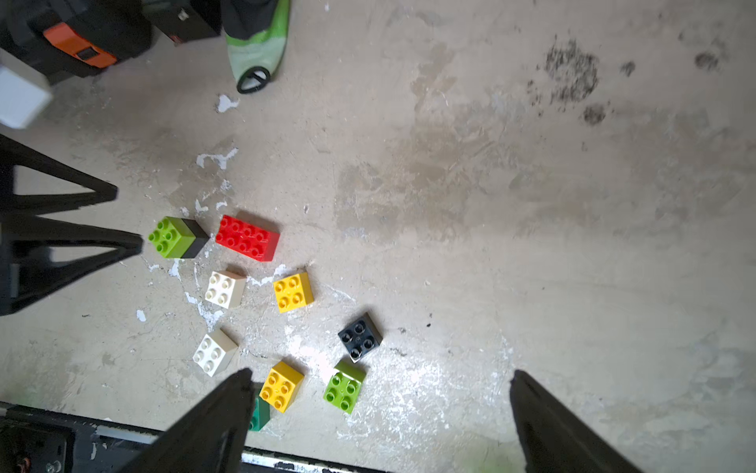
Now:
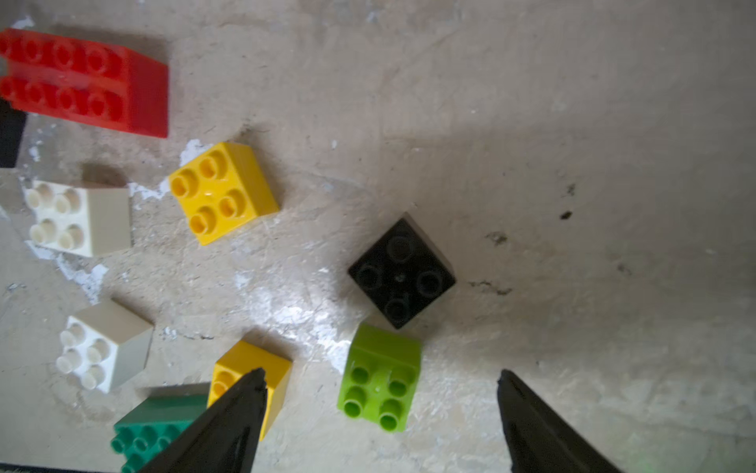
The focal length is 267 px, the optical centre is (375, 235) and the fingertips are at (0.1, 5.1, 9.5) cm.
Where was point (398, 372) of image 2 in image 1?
[352, 382]
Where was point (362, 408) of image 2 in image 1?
[334, 398]
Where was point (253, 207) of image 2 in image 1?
[305, 301]
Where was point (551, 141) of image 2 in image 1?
[424, 295]
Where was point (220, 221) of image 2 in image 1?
[290, 304]
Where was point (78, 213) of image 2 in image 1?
[228, 289]
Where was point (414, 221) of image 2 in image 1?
[369, 316]
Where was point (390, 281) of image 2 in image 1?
[353, 341]
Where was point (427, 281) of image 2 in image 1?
[368, 343]
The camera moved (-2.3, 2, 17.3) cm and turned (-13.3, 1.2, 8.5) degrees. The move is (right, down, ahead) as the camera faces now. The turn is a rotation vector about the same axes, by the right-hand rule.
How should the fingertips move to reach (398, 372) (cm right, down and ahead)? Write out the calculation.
Match in image 1: (352, 382)
Lens distortion: small, but non-square pixels can throw off triangulation
Depth ≈ 11.2 cm
Right of the camera ≈ 1.0 cm
Down from the camera ≈ 5.4 cm
From the fingertips = (right, down, depth) - fingertips = (1.0, 5.4, 11.2) - (0.1, 5.1, 9.5) = (0.9, 0.3, 1.7) cm
Would the fingertips close on that exact spot? maybe
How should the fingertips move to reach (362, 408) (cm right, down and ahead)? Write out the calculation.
Match in image 1: (334, 398)
Lens distortion: small, but non-square pixels can throw off triangulation
Depth ≈ 11.4 cm
Right of the camera ≈ -0.5 cm
Down from the camera ≈ 6.9 cm
From the fingertips = (right, down, depth) - fingertips = (-0.5, 6.9, 11.4) - (0.1, 5.1, 9.5) = (-0.6, 1.8, 1.9) cm
Would the fingertips close on that exact spot? no
